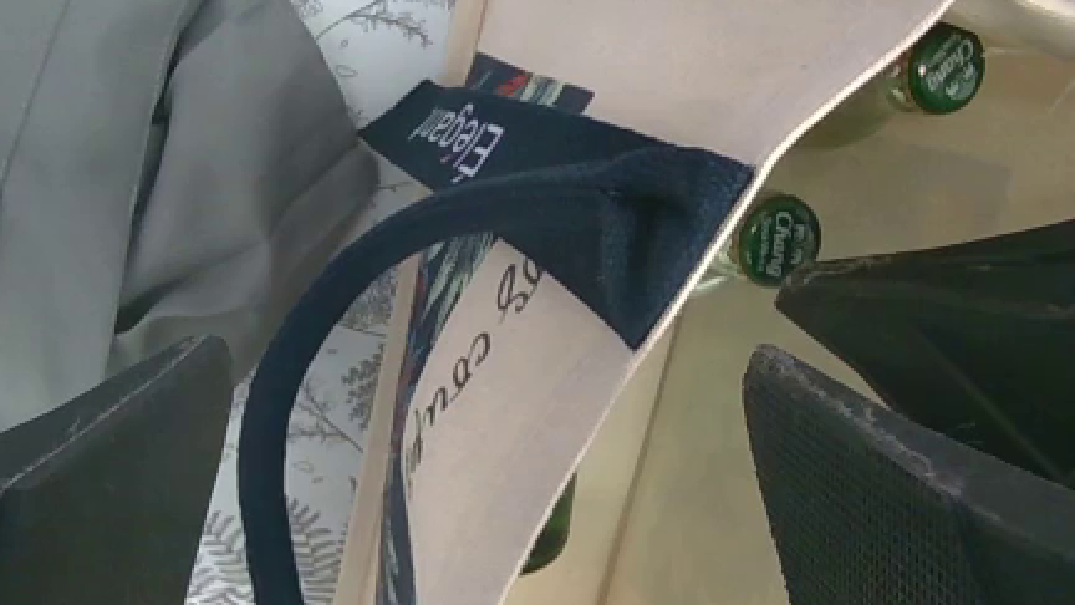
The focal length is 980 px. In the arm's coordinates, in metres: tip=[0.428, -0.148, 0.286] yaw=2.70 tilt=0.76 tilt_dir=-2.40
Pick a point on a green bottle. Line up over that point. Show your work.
Green bottle: pixel (936, 78)
Spot straight below the gripper: (276, 184)
Offset right in the image ~ 0.169 m
Offset up in the image ~ 0.041 m
Image right, in the arm's axes = (cos(yaw), sin(yaw)) = (cos(2.70), sin(2.70)) = (-0.904, 0.427)
Image up, in the arm's axes = (-sin(yaw), cos(yaw)) = (-0.427, -0.904)
Move = offset right * image right + offset up * image up = 0.169 * (-0.904, 0.427) + 0.041 * (-0.427, -0.904) = (-0.170, 0.035) m
New position = tip + move = (0.428, -0.148) + (-0.170, 0.035) = (0.258, -0.113) m
Distance to move = sqrt((-0.170)**2 + 0.035**2) = 0.174 m
Lined up already (within 0.02 m)? 0.174 >= 0.02, so no
